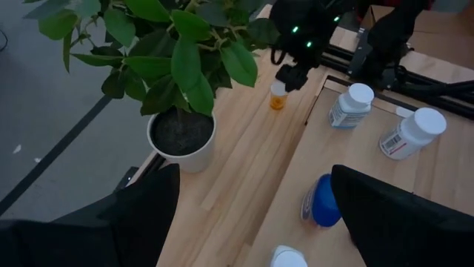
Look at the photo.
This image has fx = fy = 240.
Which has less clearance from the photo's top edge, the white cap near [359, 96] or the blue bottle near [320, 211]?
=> the white cap
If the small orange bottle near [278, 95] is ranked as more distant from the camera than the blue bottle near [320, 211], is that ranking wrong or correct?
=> correct
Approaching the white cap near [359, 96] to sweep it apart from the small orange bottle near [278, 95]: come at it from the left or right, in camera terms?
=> left
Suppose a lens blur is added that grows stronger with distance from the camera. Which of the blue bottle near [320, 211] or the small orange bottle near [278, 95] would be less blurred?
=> the blue bottle
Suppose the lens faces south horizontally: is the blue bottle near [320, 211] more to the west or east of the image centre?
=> west
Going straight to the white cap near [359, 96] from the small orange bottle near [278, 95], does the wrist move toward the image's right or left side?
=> right
